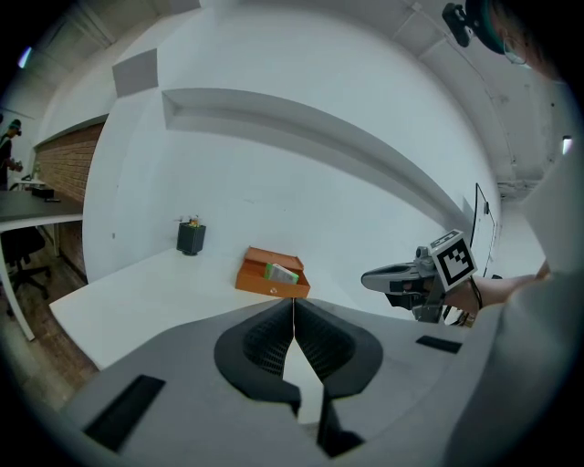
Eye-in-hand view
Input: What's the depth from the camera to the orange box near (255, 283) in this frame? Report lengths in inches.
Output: 16.4
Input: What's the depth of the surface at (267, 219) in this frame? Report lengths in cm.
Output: 65.8
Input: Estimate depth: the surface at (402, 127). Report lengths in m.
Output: 0.537
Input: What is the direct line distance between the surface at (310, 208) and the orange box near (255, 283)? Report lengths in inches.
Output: 17.4
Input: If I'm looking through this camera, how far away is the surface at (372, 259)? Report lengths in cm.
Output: 78.8
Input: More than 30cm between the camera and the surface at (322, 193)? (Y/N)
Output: Y
